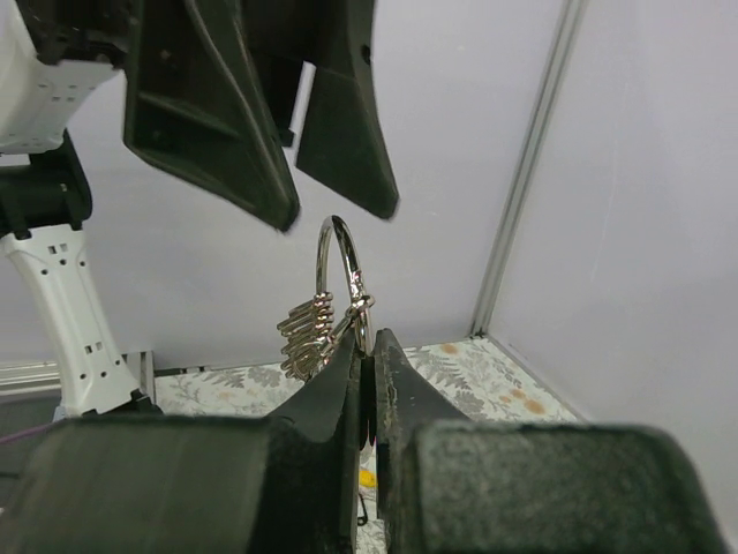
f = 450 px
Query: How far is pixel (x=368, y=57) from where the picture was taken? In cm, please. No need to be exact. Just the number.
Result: 21
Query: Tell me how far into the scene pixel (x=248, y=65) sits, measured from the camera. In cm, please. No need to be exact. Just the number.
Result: 16
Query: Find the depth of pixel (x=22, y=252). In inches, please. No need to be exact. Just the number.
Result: 16
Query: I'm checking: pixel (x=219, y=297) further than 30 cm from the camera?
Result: yes
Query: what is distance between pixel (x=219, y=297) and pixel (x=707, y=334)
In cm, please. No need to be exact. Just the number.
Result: 79
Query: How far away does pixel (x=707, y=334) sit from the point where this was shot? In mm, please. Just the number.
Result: 660
